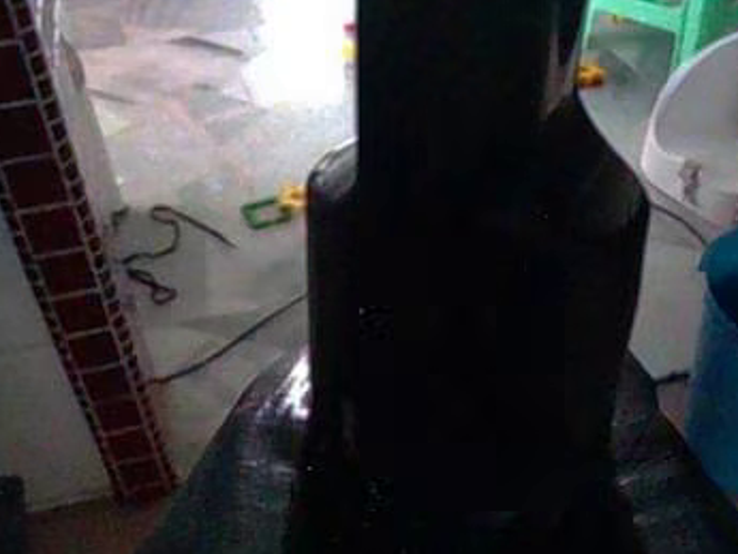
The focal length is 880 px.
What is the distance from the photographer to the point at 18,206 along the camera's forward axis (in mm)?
757

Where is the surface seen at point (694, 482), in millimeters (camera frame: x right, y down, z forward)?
(25, 16, 66)

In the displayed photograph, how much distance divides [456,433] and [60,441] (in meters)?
0.98

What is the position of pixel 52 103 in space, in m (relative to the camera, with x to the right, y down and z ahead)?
(-0.256, -0.139, 0.713)

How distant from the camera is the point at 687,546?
0.06 meters

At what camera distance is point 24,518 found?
99.5cm

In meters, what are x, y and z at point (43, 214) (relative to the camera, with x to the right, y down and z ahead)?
(-0.284, -0.053, 0.765)

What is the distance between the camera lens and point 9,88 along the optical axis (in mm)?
692

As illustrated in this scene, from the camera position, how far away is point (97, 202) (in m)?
0.84

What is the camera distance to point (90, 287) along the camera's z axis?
2.701 feet

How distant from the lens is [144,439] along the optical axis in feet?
3.14

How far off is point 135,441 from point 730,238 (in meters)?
0.68

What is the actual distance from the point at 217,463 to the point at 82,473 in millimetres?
1004

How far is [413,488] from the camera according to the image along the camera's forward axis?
62 mm

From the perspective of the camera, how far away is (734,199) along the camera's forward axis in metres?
1.32
